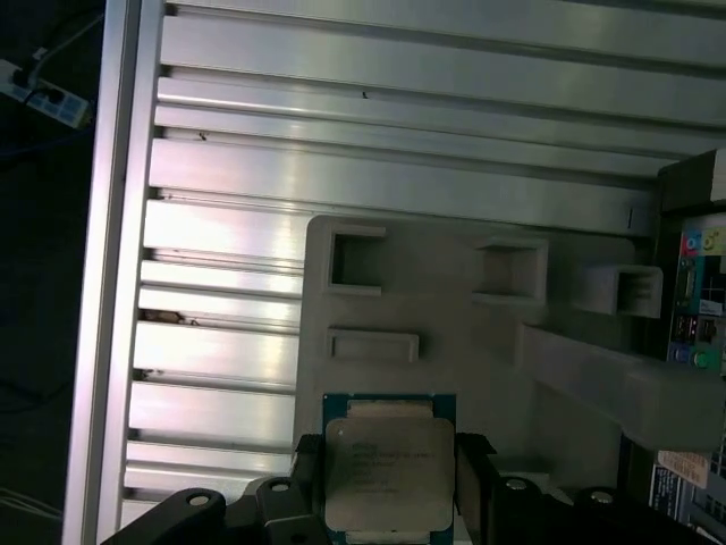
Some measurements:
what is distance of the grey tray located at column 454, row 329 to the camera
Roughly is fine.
Around 29 centimetres
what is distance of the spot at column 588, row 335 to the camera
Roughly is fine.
Around 30 centimetres
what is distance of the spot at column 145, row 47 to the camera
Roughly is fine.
Around 29 centimetres
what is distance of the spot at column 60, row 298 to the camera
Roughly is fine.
Around 109 centimetres
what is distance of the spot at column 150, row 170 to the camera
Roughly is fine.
Around 29 centimetres
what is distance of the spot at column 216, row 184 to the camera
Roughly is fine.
Around 29 centimetres
